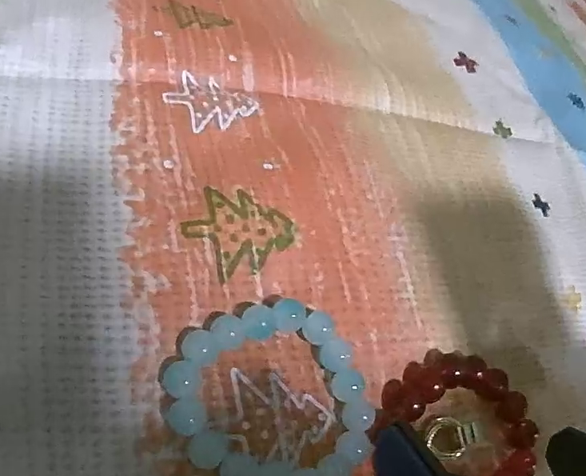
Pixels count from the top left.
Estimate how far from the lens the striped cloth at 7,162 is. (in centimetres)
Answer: 15.8 centimetres
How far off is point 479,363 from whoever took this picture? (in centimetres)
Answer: 19.2 centimetres
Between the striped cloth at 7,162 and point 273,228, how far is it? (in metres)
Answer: 0.103 metres
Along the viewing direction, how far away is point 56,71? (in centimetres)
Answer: 19.0 centimetres
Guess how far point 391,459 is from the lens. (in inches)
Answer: 4.1 inches
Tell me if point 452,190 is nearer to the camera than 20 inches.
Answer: yes
